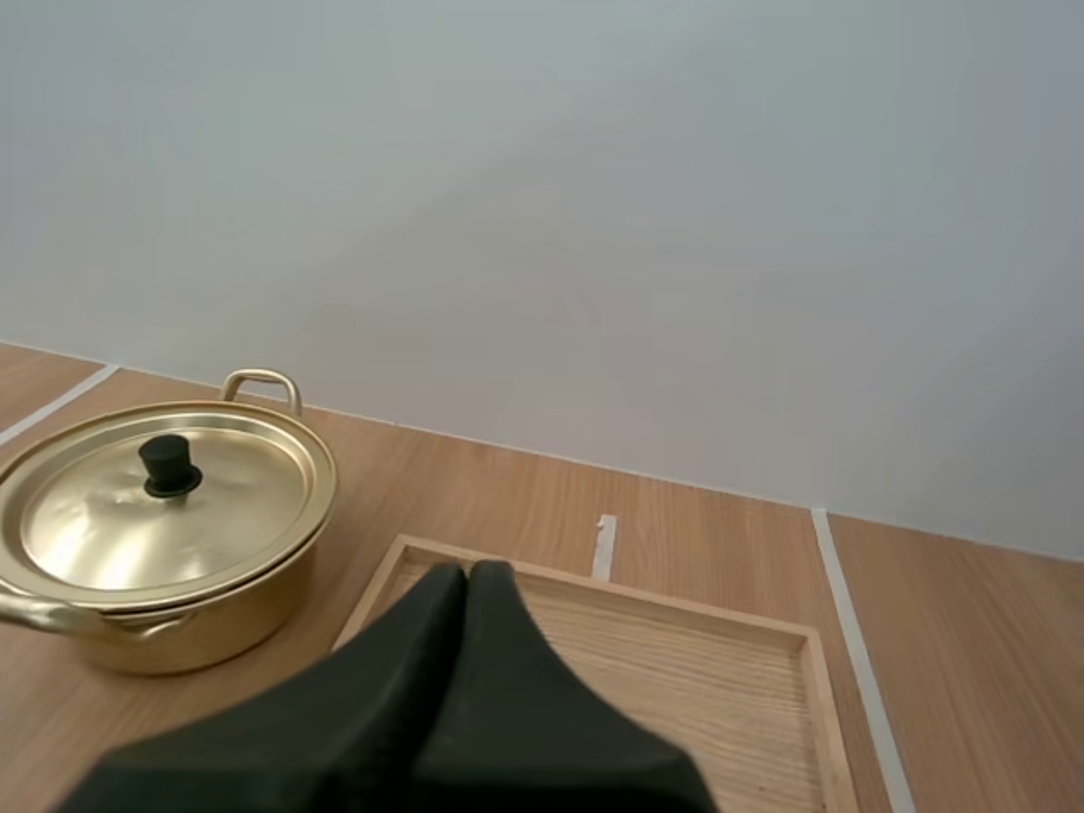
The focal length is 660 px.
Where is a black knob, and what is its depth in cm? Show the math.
Position in the image: (166, 458)
Opposite edges: (166, 436), (174, 494)
Apparent size = sqrt((174 - 166)^2 + (494 - 436)^2) = 59 px
True size ≈ 3.1 cm
Depth = focal length * true size / apparent size = 660 * 3.1 / 59 = 34.7 cm
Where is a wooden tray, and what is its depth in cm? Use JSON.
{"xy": [732, 685], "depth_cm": 36.0}
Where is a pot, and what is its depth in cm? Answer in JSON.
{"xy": [163, 524], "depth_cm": 32.2}
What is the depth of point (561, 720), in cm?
6.3
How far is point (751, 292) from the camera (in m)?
0.443
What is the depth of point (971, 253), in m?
0.405
